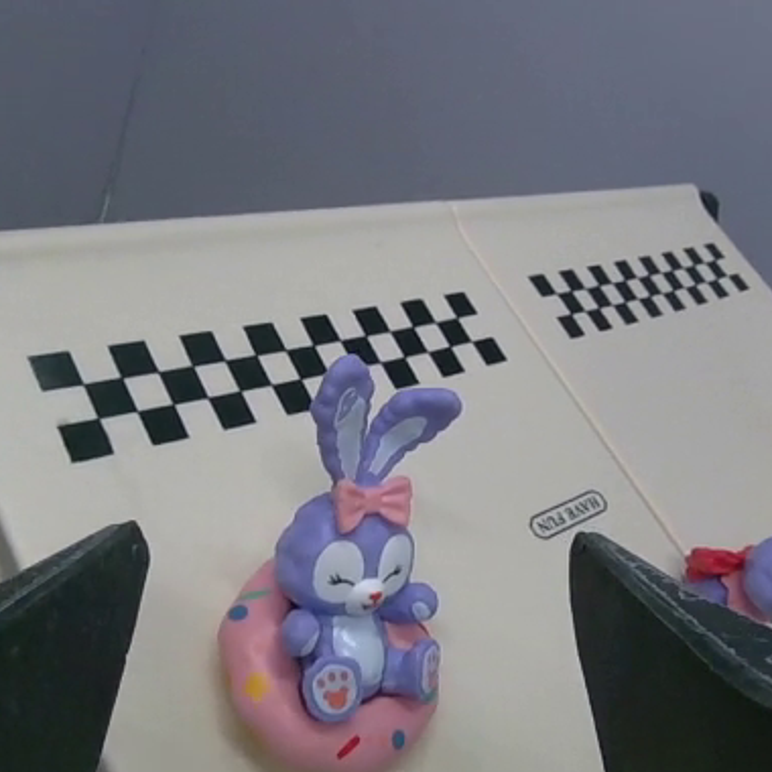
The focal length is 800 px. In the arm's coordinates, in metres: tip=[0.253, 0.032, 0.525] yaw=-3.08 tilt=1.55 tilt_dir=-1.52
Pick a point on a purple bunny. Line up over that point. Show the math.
Purple bunny: pixel (344, 555)
Going straight down, the gripper lands at: (240, 662)
Offset right in the picture ≈ 0.014 m
Offset up in the picture ≈ 0.020 m
Picture right, in the arm's axes = (cos(yaw), sin(yaw)) = (cos(-3.08), sin(-3.08)) = (-0.998, -0.062)
Picture up, in the arm's axes = (-sin(yaw), cos(yaw)) = (0.062, -0.998)
Move = offset right * picture right + offset up * picture up = 0.014 * (-0.998, -0.062) + 0.020 * (0.062, -0.998) = (-0.013, -0.021) m
Target = tip + move = (0.253, 0.032) + (-0.013, -0.021) = (0.240, 0.011) m
Distance to move = sqrt((-0.013)^2 + (-0.021)^2) = 0.025 m
Lined up before moving (within 0.02 m)? 0.025 >= 0.02, so no
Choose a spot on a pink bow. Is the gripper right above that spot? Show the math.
Pink bow: pixel (384, 500)
Going straight down, the gripper lands at: (240, 662)
Offset right in the picture ≈ 0.021 m
Offset up in the picture ≈ 0.033 m
Picture right, in the arm's axes = (cos(yaw), sin(yaw)) = (cos(-3.08), sin(-3.08)) = (-0.998, -0.062)
Picture up, in the arm's axes = (-sin(yaw), cos(yaw)) = (0.062, -0.998)
Move = offset right * picture right + offset up * picture up = 0.021 * (-0.998, -0.062) + 0.033 * (0.062, -0.998) = (-0.019, -0.034) m
Target = tip + move = (0.253, 0.032) + (-0.019, -0.034) = (0.234, -0.002) m
Distance to move = sqrt((-0.019)^2 + (-0.034)^2) = 0.039 m
Lined up (within 0.02 m)? 0.039 >= 0.02, so no
